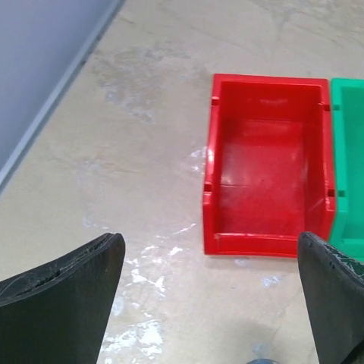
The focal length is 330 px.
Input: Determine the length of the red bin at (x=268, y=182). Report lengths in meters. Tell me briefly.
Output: around 0.181 meters
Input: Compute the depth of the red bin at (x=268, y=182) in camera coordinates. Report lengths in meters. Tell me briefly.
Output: Looks like 0.382 meters.
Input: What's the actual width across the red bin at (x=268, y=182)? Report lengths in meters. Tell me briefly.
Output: Around 0.120 meters across.
